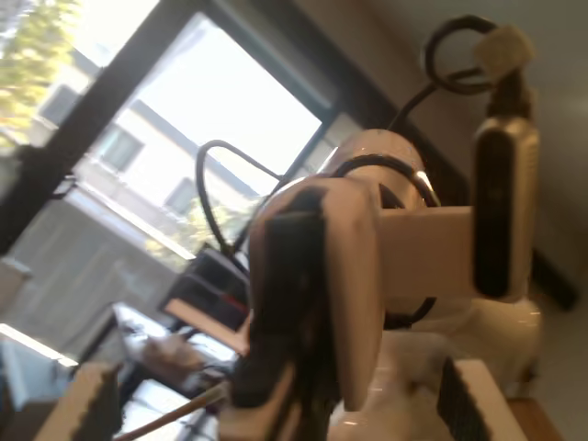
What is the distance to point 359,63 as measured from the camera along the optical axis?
2.594 m

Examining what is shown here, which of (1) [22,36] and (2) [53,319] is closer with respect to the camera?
(1) [22,36]

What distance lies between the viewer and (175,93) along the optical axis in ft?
8.224

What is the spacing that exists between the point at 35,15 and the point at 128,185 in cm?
78.4

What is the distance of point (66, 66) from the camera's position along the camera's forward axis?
227.1cm

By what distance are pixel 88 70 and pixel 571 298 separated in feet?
9.018

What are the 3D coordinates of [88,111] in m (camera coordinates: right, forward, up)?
(-0.819, 2.241, 0.449)

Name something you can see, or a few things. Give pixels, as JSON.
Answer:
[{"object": "large window", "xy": [185, 138]}]

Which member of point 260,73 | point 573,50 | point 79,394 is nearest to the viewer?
point 79,394

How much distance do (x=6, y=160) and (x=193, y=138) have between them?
2.586 ft

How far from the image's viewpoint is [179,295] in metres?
2.155

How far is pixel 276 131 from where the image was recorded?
2689 mm

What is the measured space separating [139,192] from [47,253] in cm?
48.7

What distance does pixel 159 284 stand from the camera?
9.084 feet

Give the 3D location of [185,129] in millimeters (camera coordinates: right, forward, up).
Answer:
(-505, 2578, 439)

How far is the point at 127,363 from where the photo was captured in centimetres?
190.9

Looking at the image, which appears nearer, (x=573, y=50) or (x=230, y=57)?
(x=573, y=50)

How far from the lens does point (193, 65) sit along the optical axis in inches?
98.08
